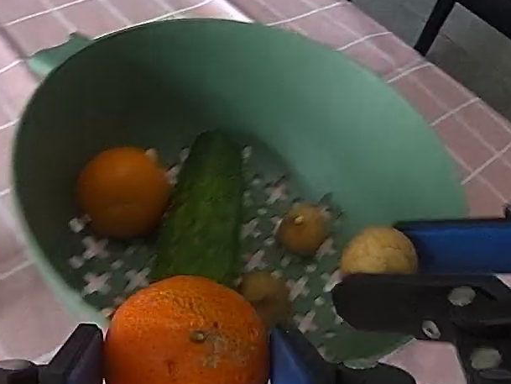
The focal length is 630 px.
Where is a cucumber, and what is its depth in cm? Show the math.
Position in the image: (203, 207)
Edge pixels: (169, 204), (242, 211)
Span in the image = √((242 - 169)² + (211 - 204)²) = 73 px
Real span ≈ 3.5 cm
Depth = focal length · real span / span in the image = 630 · 3.5 / 73 = 30.2 cm
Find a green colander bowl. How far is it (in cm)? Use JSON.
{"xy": [357, 125], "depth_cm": 32.4}
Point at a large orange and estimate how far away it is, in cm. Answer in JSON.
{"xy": [185, 358], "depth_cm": 13.4}
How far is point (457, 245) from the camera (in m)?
0.185
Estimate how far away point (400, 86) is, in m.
0.441
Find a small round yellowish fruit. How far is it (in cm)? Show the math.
Position in the image: (378, 253)
Edge pixels: (342, 251), (414, 249)
Span in the image = √((414 - 342)² + (251 - 249)²) = 72 px
Real span ≈ 2.3 cm
Depth = focal length · real span / span in the image = 630 · 2.3 / 72 = 20.1 cm
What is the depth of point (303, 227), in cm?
31.8
